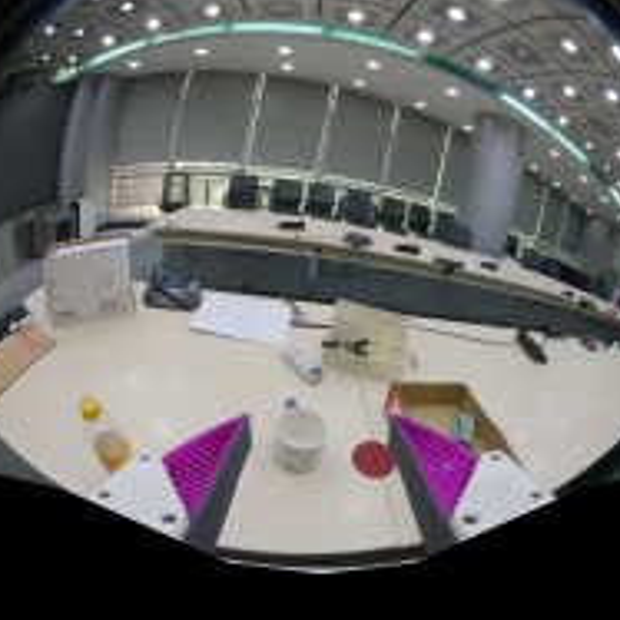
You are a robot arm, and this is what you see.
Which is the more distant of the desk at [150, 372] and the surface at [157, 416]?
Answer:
the desk at [150, 372]
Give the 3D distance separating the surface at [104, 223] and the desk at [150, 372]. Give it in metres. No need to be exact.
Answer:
5.31 metres
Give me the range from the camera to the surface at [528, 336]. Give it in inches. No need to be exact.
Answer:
39 inches
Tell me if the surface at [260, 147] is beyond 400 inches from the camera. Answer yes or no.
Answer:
no
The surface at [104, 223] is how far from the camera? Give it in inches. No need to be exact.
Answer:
166 inches
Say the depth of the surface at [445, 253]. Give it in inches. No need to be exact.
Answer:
97 inches
